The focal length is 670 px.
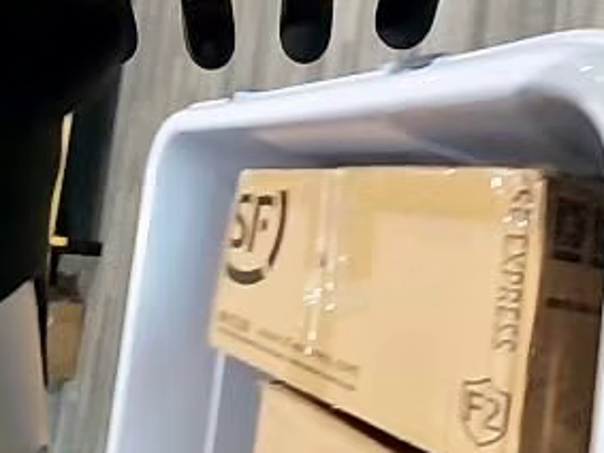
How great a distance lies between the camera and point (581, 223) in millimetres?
226

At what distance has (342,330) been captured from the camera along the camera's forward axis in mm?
300

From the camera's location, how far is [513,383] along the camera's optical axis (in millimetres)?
226

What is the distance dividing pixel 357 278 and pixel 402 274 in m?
0.027

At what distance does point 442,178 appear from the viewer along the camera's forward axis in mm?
259

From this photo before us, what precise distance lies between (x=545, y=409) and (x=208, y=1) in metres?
0.163

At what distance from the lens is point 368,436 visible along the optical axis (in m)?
0.283

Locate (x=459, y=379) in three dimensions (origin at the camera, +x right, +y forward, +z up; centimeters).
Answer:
(5.5, 24.5, -5.3)

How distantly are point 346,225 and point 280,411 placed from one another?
0.306 feet

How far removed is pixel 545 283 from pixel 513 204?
0.093ft

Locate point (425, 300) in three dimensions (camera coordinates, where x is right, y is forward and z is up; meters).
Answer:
(0.047, 0.263, -0.027)

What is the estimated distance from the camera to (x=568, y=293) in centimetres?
22.6

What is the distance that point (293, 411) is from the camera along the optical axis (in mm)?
317

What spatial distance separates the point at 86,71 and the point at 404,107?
0.634ft

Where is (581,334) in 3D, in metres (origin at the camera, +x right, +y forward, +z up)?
(0.091, 0.228, -0.034)

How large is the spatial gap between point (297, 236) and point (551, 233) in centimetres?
13.7

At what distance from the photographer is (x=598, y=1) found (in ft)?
2.187

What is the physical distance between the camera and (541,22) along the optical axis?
0.719m
